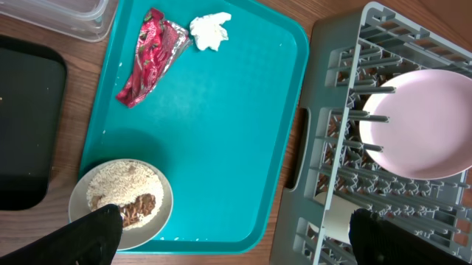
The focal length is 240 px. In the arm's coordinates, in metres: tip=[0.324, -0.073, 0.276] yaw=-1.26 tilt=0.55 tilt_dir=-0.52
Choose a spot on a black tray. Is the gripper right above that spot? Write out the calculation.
Black tray: at (33, 70)
Spot straight below the gripper: (156, 137)
Offset right in the picture ≈ -0.141 m
Offset up in the picture ≈ 0.086 m
Picture right, in the arm's axes = (cos(yaw), sin(yaw)) = (cos(-1.26), sin(-1.26)) = (0.306, -0.952)
Picture up, in the arm's axes = (-sin(yaw), cos(yaw)) = (0.952, 0.306)
Move = offset right × picture right + offset up × picture up = -0.141 × (0.306, -0.952) + 0.086 × (0.952, 0.306) = (0.039, 0.161) m
New position = tip + move = (0.324, -0.073) + (0.039, 0.161) = (0.363, 0.088) m
Distance to move = √(0.039² + 0.161²) = 0.166 m
Lined up (within 0.02 m)? 0.166 ≥ 0.02, so no
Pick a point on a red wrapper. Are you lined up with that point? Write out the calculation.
Red wrapper: at (164, 40)
Spot straight below the gripper: (156, 137)
Offset right in the picture ≈ 0.010 m
Offset up in the picture ≈ 0.132 m
Picture right, in the arm's axes = (cos(yaw), sin(yaw)) = (cos(-1.26), sin(-1.26)) = (0.306, -0.952)
Picture up, in the arm's axes = (-sin(yaw), cos(yaw)) = (0.952, 0.306)
Move = offset right × picture right + offset up × picture up = 0.010 × (0.306, -0.952) + 0.132 × (0.952, 0.306) = (0.129, 0.031) m
New position = tip + move = (0.324, -0.073) + (0.129, 0.031) = (0.453, -0.042) m
Distance to move = √(0.129² + 0.031²) = 0.133 m
Lined up (within 0.02 m)? 0.133 ≥ 0.02, so no
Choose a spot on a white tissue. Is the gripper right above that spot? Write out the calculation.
White tissue: at (209, 32)
Spot straight below the gripper: (156, 137)
Offset right in the picture ≈ 0.070 m
Offset up in the picture ≈ 0.150 m
Picture right, in the arm's axes = (cos(yaw), sin(yaw)) = (cos(-1.26), sin(-1.26)) = (0.306, -0.952)
Picture up, in the arm's axes = (-sin(yaw), cos(yaw)) = (0.952, 0.306)
Move = offset right × picture right + offset up × picture up = 0.070 × (0.306, -0.952) + 0.150 × (0.952, 0.306) = (0.164, -0.021) m
New position = tip + move = (0.324, -0.073) + (0.164, -0.021) = (0.488, -0.094) m
Distance to move = √(0.164² + (-0.021)²) = 0.165 m
Lined up (within 0.02 m)? 0.165 ≥ 0.02, so no
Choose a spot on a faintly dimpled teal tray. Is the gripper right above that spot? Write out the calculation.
Faintly dimpled teal tray: at (205, 129)
Spot straight below the gripper: (156, 137)
Offset right in the picture ≈ 0.074 m
Offset up in the picture ≈ 0.010 m
Picture right, in the arm's axes = (cos(yaw), sin(yaw)) = (cos(-1.26), sin(-1.26)) = (0.306, -0.952)
Picture up, in the arm's axes = (-sin(yaw), cos(yaw)) = (0.952, 0.306)
Move = offset right × picture right + offset up × picture up = 0.074 × (0.306, -0.952) + 0.010 × (0.952, 0.306) = (0.032, -0.067) m
New position = tip + move = (0.324, -0.073) + (0.032, -0.067) = (0.356, -0.140) m
Distance to move = √(0.032² + (-0.067)²) = 0.074 m
Lined up (within 0.02 m)? 0.074 ≥ 0.02, so no
